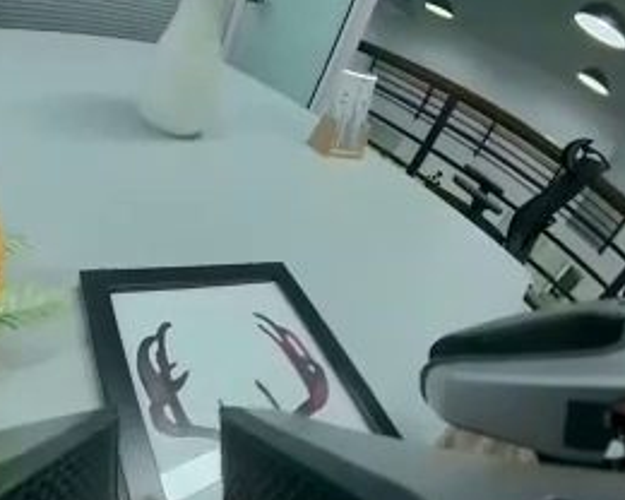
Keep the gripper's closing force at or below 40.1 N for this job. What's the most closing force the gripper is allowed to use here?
The gripper may use a closing force of up to 40.1 N.

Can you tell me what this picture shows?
It shows a tilted view of a pale table with a black-framed picture of antlers, a white vase and a small clear stand with a wooden-looking base, with gripper jaws at the bottom edge and a railing and office chair in the background.

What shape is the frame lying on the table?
The frame is rectangular.

How far back from the lens is the point at column 433, row 66?
approx. 200.4 in

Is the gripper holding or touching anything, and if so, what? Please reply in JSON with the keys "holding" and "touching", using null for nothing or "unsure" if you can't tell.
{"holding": null, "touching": "unsure"}

At what distance from the camera does the white vase at column 183, row 54 appear?
approx. 13.9 in

